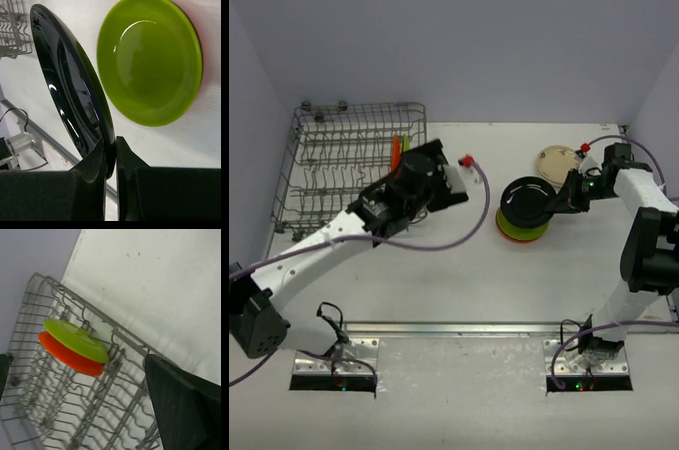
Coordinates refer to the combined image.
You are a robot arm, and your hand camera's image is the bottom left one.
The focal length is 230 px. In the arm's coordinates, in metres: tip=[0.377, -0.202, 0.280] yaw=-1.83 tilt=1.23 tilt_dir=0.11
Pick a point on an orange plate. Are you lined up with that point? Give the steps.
Orange plate: at (68, 357)
Where the gripper would land if lowered straight down: (212, 368)
Offset right in the picture: about -0.186 m
Offset up in the picture: about 0.022 m
Picture right, in the arm's axes = (cos(yaw), sin(yaw)) = (cos(-1.83), sin(-1.83)) = (-0.256, -0.967)
Picture up, in the arm's axes = (-sin(yaw), cos(yaw)) = (0.967, -0.256)
Move = offset right * picture right + offset up * picture up = -0.186 * (-0.256, -0.967) + 0.022 * (0.967, -0.256) = (0.069, 0.174) m
New position = tip + move = (0.377, -0.202) + (0.069, 0.174) = (0.446, -0.028) m
Length of the move = sqrt(0.069^2 + 0.174^2) = 0.187 m
Lined up (within 0.02 m)? 0.187 >= 0.02, so no
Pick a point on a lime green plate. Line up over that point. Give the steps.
Lime green plate: at (74, 339)
Where the gripper would land if lowered straight down: (212, 368)
Offset right in the picture: about -0.175 m
Offset up in the picture: about 0.051 m
Picture right, in the arm's axes = (cos(yaw), sin(yaw)) = (cos(-1.83), sin(-1.83)) = (-0.256, -0.967)
Picture up, in the arm's axes = (-sin(yaw), cos(yaw)) = (0.967, -0.256)
Move = offset right * picture right + offset up * picture up = -0.175 * (-0.256, -0.967) + 0.051 * (0.967, -0.256) = (0.094, 0.156) m
New position = tip + move = (0.377, -0.202) + (0.094, 0.156) = (0.471, -0.046) m
Length of the move = sqrt(0.094^2 + 0.156^2) = 0.182 m
Already lined up (within 0.02 m)? 0.182 >= 0.02, so no
